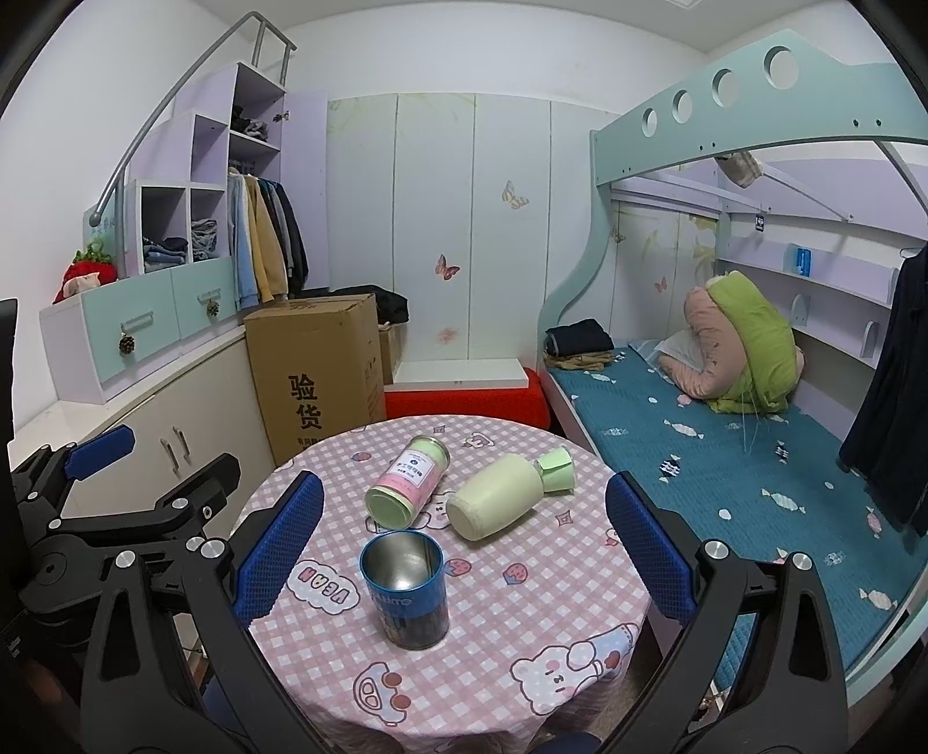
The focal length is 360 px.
The width across the pink cup at pixel (409, 482) works out to 7 cm.
Measured point to point, the blue metal cup at pixel (406, 586) and the pale green bottle at pixel (505, 502) are 18 cm apart.
Comparing how far the pink cup at pixel (409, 482) and the blue metal cup at pixel (406, 586) are from the camera, the farther is the pink cup.
The pale green bottle at pixel (505, 502) is at a depth of 40 cm.
Of the teal mattress at pixel (725, 453) and the red-topped low bench at pixel (464, 401), the camera is closer to the teal mattress.
The teal mattress at pixel (725, 453) lies at a distance from the red-topped low bench at pixel (464, 401) of about 114 cm.
